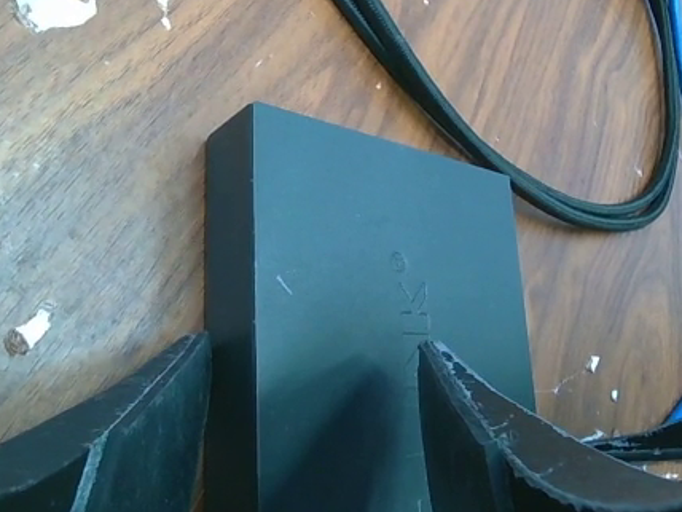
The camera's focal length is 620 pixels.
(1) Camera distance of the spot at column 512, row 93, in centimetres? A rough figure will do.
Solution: 27 cm
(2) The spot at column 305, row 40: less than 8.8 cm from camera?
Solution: no
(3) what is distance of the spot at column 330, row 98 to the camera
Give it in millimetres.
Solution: 202 mm
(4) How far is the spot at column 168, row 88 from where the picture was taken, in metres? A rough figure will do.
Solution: 0.17 m
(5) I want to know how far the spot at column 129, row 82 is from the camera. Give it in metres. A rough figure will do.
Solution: 0.16 m
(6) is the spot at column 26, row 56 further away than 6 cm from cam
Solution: yes
